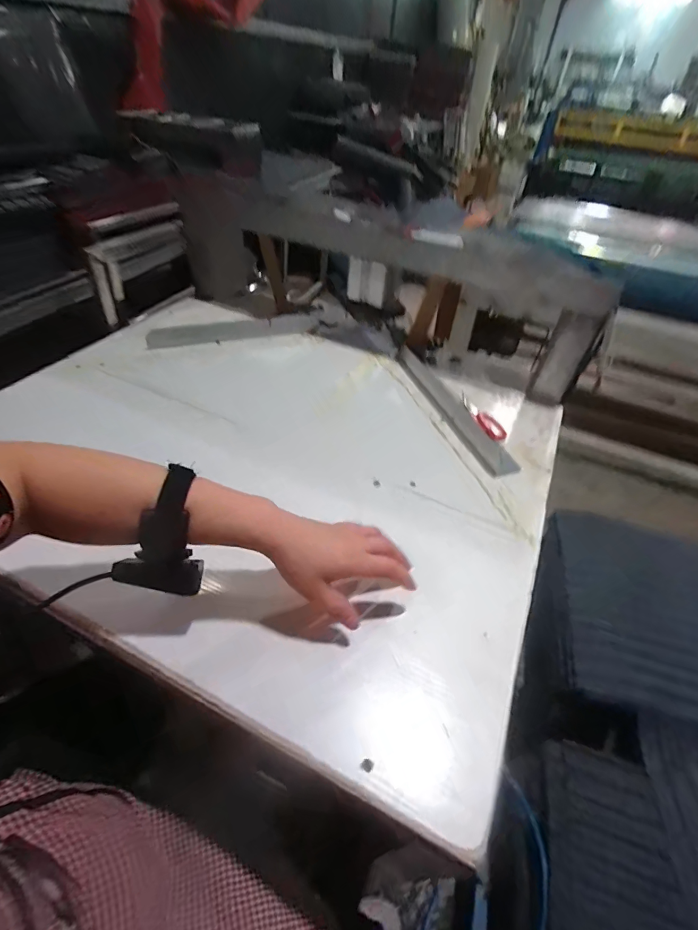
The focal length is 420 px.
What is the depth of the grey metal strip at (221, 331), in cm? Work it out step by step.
Edges: (145, 340), (319, 322)
Actual span: about 33.1 cm
Apparent span = sqrt((319 - 145)^2 + (340 - 322)^2) = 175 px
Depth = focal length * actual span / apparent span = 420 * 33.1 / 175 = 79.4 cm
